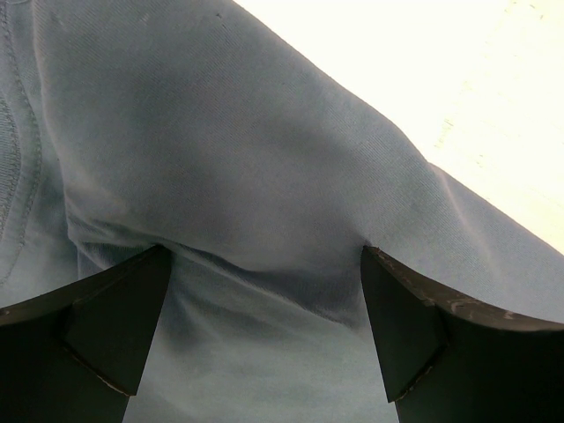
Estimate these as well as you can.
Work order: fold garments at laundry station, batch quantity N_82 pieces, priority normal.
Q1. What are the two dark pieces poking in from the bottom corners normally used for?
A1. They look like gripper fingers, which are used for grasping and holding things.

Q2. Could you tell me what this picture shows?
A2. A close-up of rumpled blue-grey fabric with stitching at the left edge, lying on a pale surface, with two dark gripper fingers at the bottom.

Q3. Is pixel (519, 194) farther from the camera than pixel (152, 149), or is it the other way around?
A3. pixel (519, 194)

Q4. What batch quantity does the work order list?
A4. N_82 pieces

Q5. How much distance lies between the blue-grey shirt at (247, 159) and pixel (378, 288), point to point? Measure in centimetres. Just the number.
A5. 6.8

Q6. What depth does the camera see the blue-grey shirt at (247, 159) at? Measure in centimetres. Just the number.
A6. 13.2

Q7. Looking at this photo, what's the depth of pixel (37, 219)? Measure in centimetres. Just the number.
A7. 13.5

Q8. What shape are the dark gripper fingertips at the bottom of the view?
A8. They are blocky and angular, with flat faces and straight edges.

